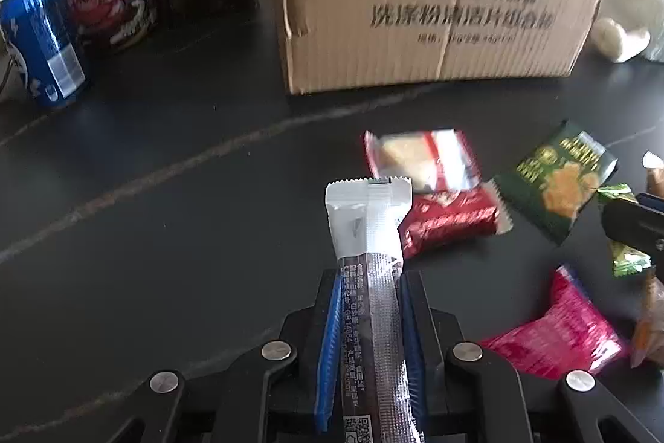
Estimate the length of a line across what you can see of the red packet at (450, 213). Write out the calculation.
Physical size ≈ 2.5 cm
Edge pixels: (444, 190), (458, 241)
Apparent size = √((458 − 444)² + (241 − 190)²) = 53 px
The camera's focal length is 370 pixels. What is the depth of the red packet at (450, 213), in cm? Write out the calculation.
Distance = focal length × physical size ÷ apparent size = 370 × 2.5 ÷ 53 = 17.5 cm
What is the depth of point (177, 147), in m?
0.208
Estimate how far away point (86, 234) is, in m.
0.165
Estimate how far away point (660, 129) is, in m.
0.262
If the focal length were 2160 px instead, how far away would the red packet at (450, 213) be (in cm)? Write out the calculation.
Distance = focal length × physical size ÷ apparent size = 2160 × 2.5 ÷ 53 = 101.9 cm
